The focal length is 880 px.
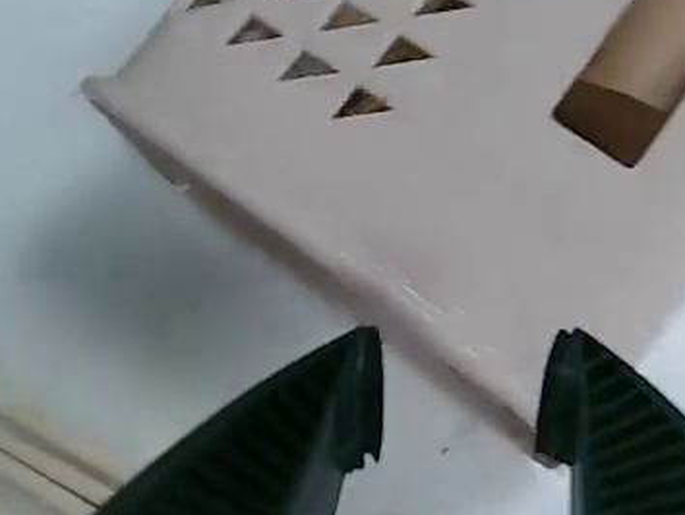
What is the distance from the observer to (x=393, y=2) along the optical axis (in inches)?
7.74

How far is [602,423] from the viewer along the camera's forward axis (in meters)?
0.111

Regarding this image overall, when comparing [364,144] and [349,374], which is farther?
[364,144]

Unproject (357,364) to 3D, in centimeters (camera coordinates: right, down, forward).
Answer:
(0.2, 1.6, 12.8)

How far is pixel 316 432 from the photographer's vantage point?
0.112 m

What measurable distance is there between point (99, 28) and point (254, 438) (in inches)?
9.37

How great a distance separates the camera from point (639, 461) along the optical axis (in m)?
0.103

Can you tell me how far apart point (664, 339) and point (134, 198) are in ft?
0.548

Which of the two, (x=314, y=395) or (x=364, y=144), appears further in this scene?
(x=364, y=144)

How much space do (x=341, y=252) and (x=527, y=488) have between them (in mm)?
101

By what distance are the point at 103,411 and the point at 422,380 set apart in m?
0.093

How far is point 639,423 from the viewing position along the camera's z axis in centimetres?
11.0

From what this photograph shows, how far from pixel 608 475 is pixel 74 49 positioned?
0.261m

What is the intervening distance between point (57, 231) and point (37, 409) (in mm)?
57

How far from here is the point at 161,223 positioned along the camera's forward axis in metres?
0.280

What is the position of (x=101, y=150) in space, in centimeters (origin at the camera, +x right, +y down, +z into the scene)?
(-7.8, -3.5, 29.2)

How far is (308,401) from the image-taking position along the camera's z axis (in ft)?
0.388

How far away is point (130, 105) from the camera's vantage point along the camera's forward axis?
0.191m

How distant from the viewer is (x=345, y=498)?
0.242m

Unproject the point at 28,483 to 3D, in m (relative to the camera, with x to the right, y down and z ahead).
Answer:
(-0.088, 0.063, 0.257)

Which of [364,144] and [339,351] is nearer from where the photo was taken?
[339,351]
